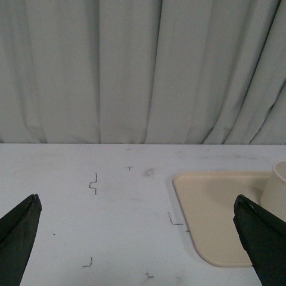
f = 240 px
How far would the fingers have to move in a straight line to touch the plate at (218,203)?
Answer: 0.414 meters
